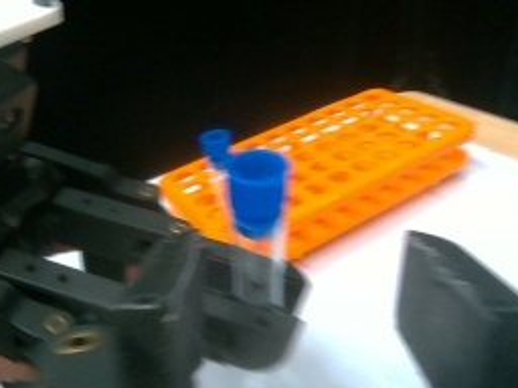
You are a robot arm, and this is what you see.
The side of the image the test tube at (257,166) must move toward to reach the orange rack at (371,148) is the right.
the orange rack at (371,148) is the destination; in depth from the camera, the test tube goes farther
